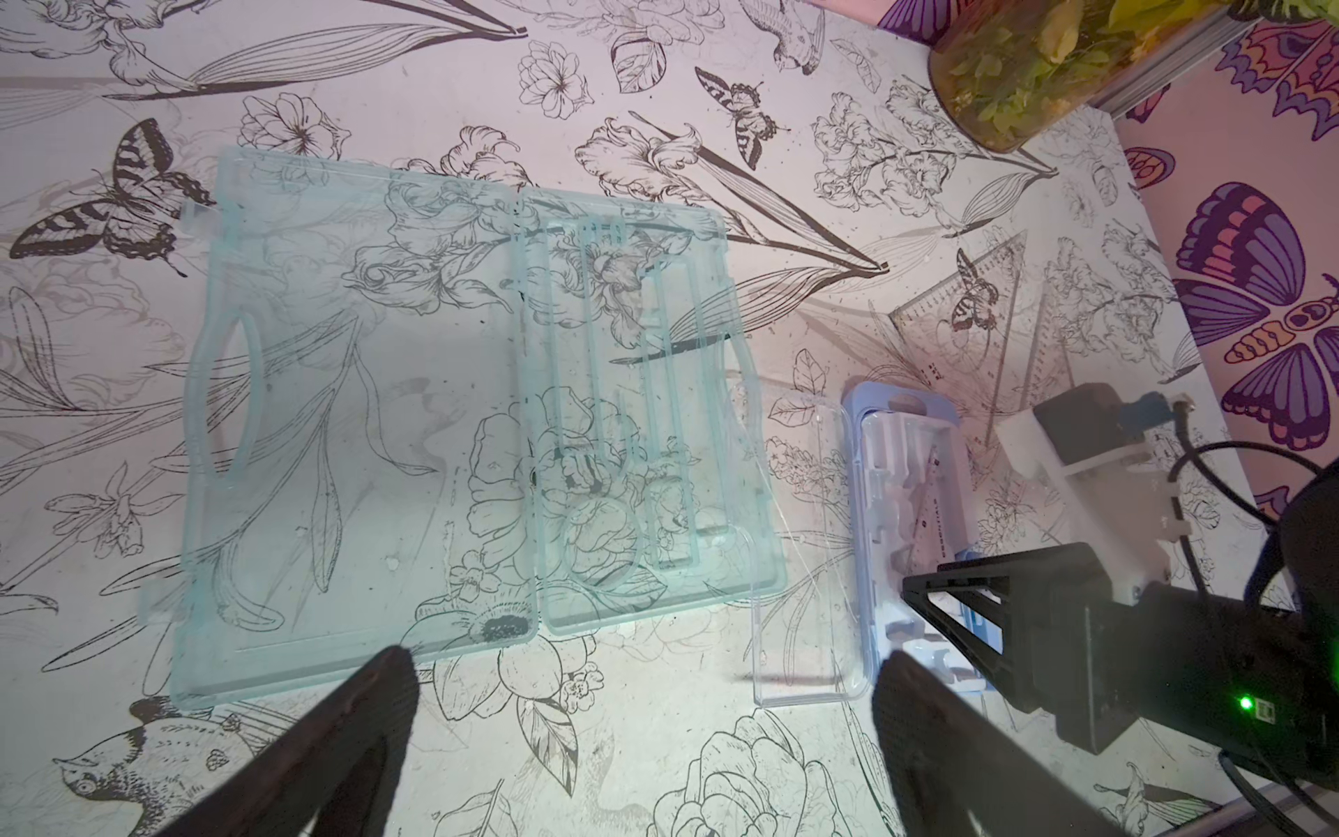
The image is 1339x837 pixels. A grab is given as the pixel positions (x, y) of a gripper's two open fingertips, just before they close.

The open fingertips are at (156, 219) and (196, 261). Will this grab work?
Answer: No

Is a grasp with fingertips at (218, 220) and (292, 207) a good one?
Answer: No

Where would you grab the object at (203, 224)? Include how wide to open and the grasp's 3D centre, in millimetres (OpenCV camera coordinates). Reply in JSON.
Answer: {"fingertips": [[169, 204], [231, 243]], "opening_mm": 34, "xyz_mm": [-236, -92, 248]}

